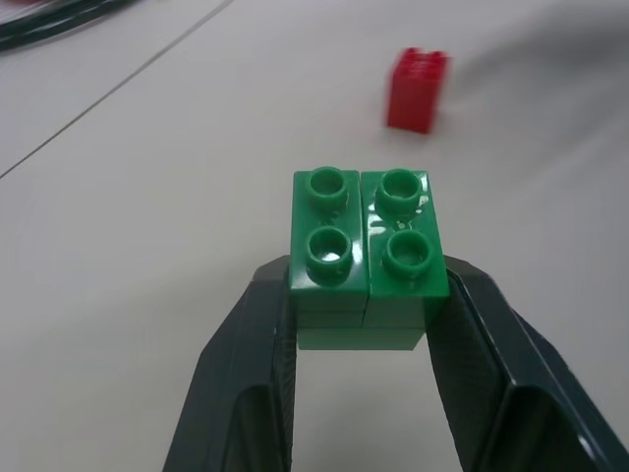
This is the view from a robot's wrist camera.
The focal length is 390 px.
- Moving at the same steady speed straight from the camera, which could the gripper reach first, the green cube at <407, 265> or the red cube at <418, 74>?
= the green cube
- Rejecting the object shown lower in the frame, which of the green cube at <407, 265> or the red cube at <418, 74> would be chosen?
= the red cube
- If a second camera were placed far out along the first camera's view direction, facing back at it, which object would it see as closer, the red cube at <418, 74> or the green cube at <407, 265>?
= the red cube
